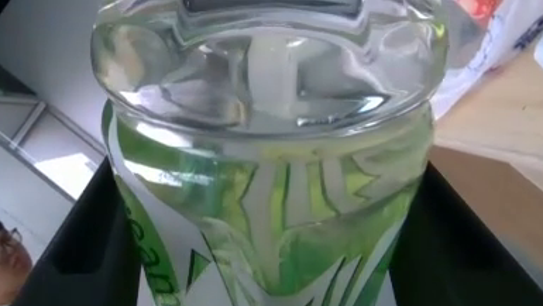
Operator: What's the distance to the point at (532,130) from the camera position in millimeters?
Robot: 470mm
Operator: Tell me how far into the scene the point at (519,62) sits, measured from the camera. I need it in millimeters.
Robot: 591mm
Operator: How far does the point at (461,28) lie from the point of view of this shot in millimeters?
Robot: 792mm
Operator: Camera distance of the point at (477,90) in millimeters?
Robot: 645mm
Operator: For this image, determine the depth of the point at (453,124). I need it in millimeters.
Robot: 646mm
